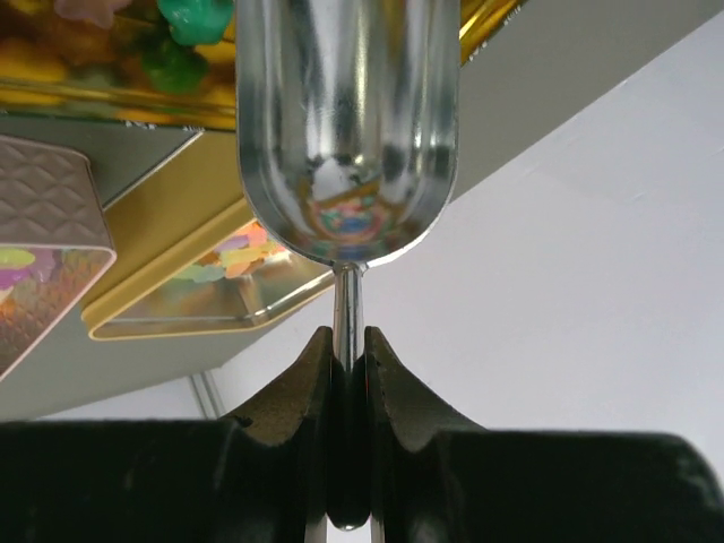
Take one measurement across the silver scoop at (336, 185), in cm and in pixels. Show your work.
Physical span ≈ 5.3 cm
Edges: (244, 185), (451, 185)
Span in the image = 451 - 244 = 207 px
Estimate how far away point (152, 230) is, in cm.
22.7
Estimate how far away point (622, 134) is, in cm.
42.1
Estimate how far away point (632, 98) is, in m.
0.414
